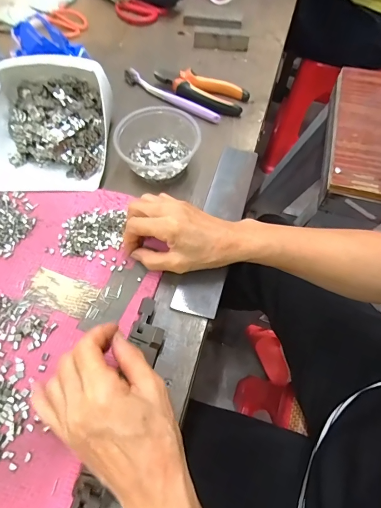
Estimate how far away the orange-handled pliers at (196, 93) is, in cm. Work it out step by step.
Edge pixels: (153, 72), (242, 111)
Actual size parallel to the image plane ≈ 15.2 cm
Size in pixels = sqrt((242 - 153)^2 + (111 - 72)^2) = 97 px
Focal length ≈ 330 px
Depth = focal length * actual size / size in pixels = 330 * 15.2 / 97 = 51.7 cm
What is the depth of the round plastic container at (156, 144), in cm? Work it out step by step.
Edge pixels: (112, 142), (201, 142)
Actual size parallel to the image plane ≈ 11.7 cm
Size in pixels = 201 - 112 = 89 px
Depth = focal length * actual size / size in pixels = 330 * 11.7 / 89 = 43.4 cm
